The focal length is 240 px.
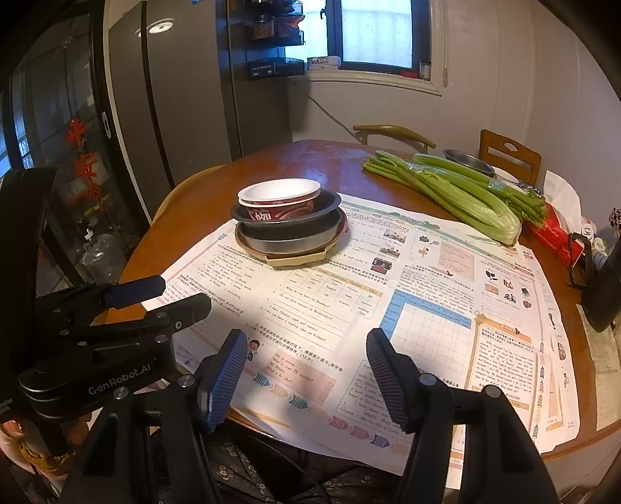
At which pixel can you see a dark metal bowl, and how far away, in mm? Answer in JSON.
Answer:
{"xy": [330, 206], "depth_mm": 281}

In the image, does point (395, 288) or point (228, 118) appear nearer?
point (395, 288)

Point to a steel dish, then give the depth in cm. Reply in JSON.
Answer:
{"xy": [287, 244], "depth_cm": 26.4}

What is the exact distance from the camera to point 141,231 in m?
1.60

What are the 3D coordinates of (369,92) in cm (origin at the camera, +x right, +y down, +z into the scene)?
(35.6, -103.1, 106.3)

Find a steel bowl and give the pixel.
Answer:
(468, 161)

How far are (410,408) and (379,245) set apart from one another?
11.27 inches

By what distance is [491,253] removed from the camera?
318mm

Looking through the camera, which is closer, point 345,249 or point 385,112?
point 345,249

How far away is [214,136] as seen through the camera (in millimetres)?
859

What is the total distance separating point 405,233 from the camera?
35.0cm

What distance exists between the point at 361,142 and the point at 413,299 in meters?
1.35

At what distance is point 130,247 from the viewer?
4.935 ft

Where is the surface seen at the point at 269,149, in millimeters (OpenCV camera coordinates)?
(-127, -392, 693)

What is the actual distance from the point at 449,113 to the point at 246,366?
5.026 ft

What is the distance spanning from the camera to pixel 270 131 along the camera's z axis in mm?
1154

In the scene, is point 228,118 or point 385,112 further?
point 385,112

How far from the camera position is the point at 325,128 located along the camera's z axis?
1312 mm

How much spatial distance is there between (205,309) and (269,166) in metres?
0.51

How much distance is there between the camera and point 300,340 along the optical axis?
23.2cm
